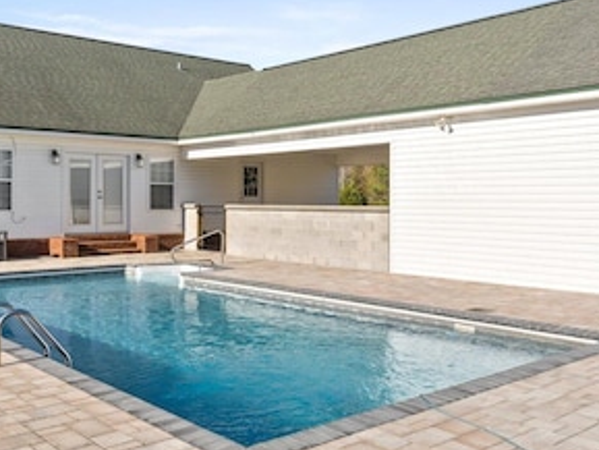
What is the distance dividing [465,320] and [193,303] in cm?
477

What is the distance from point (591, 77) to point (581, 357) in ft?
19.3

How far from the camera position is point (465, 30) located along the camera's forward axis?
15.8 m

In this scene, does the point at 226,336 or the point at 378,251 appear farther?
the point at 378,251

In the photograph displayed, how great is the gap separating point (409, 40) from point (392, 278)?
286 inches

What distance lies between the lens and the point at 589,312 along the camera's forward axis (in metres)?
9.08

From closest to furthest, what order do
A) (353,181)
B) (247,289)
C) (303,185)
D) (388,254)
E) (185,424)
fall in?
(185,424) < (247,289) < (388,254) < (303,185) < (353,181)

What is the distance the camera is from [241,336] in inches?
346

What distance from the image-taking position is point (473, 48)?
14.5m

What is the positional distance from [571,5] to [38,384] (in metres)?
13.0

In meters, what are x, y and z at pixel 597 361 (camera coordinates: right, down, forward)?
(2.77, 1.28, 6.35)

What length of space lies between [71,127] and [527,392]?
46.8 ft

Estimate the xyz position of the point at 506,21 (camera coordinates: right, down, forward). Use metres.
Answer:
(4.54, -4.49, 14.89)

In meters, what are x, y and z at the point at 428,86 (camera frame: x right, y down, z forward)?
(2.61, -2.86, 13.74)

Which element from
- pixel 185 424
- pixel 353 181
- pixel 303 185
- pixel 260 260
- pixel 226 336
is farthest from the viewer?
pixel 353 181

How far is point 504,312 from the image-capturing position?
899 centimetres

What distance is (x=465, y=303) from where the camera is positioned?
9.73 m

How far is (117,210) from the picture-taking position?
58.8 feet

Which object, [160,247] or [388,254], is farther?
[160,247]

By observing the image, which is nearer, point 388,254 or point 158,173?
point 388,254

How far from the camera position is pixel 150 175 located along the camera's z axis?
1868 cm

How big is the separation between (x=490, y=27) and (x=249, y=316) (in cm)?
921

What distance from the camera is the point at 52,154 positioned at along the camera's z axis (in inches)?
648
